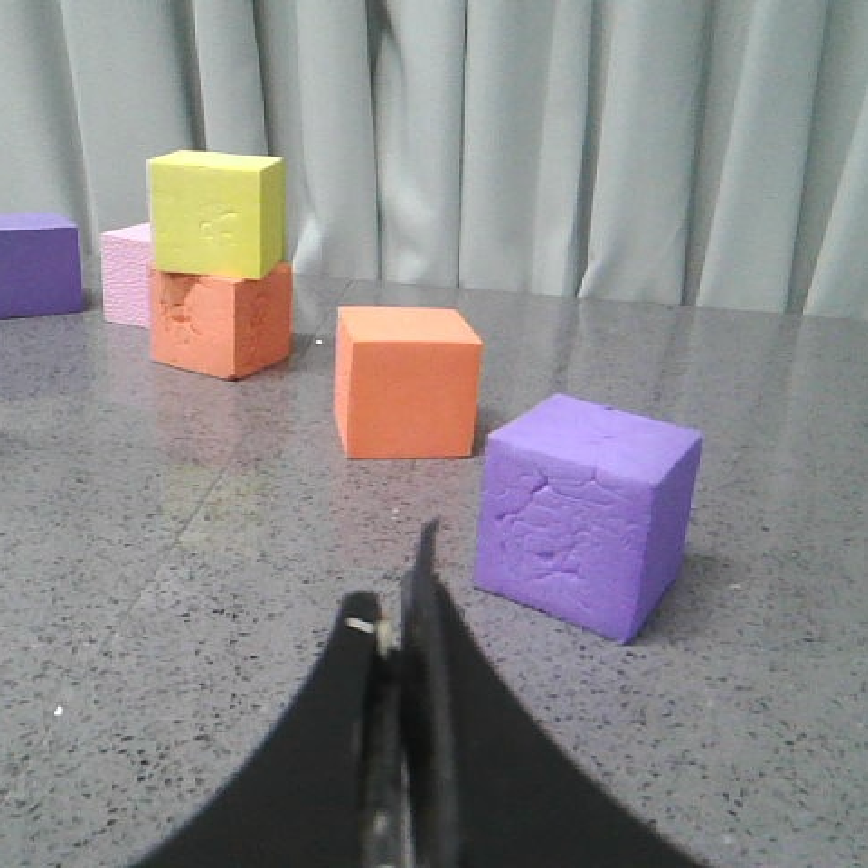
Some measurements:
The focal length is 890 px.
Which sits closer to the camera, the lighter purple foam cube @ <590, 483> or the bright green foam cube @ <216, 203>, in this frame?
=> The lighter purple foam cube is nearer the lens.
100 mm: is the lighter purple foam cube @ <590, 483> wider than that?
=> no
